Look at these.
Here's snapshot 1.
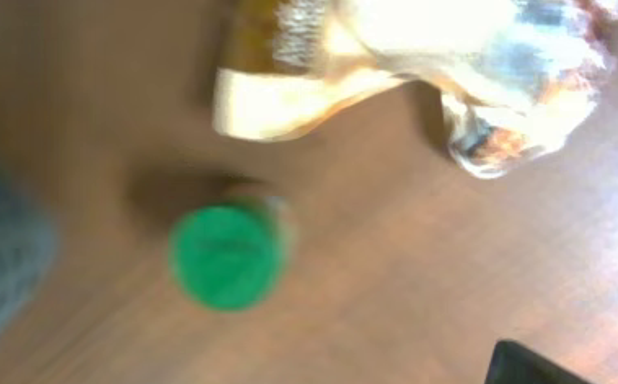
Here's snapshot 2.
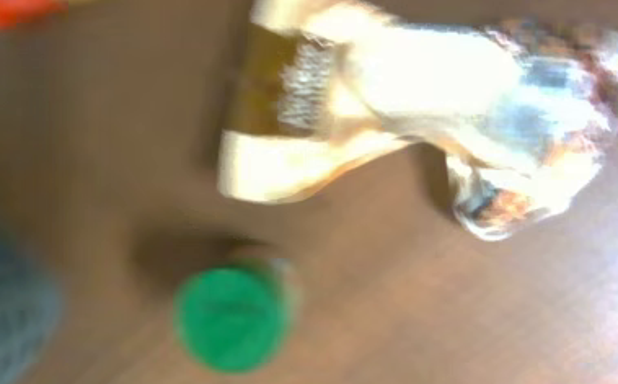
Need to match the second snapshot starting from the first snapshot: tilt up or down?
up

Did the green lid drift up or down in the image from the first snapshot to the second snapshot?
down

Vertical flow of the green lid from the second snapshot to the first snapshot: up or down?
up

